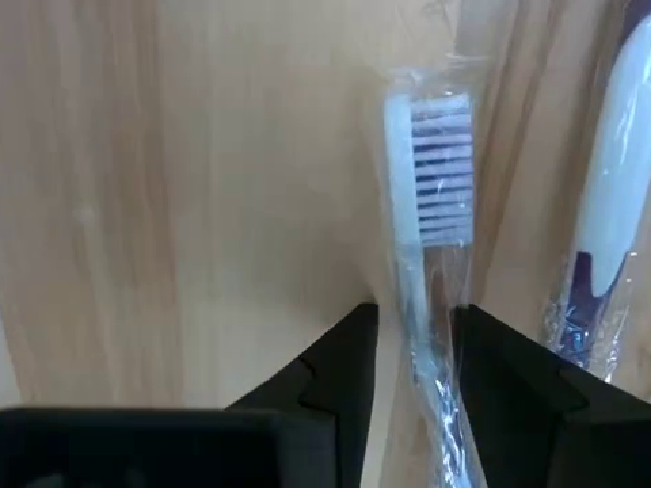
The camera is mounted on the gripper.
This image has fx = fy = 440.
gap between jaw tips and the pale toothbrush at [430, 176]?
I'd put it at 0.041 m.
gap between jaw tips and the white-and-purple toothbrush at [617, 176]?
I'd put it at 0.055 m.
